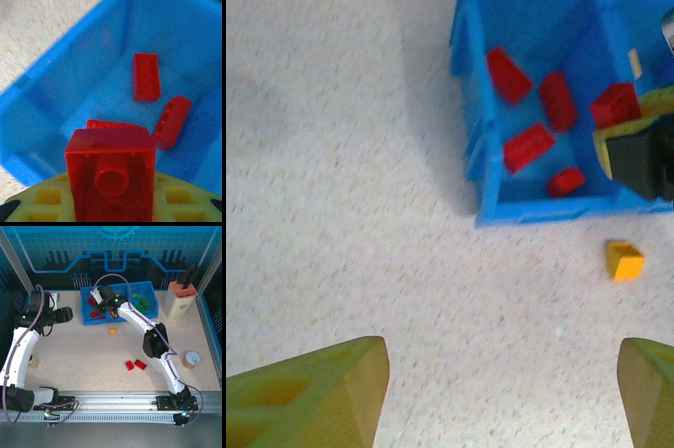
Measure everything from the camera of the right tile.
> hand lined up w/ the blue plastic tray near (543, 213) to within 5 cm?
No
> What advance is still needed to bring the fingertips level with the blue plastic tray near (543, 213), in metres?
0.257
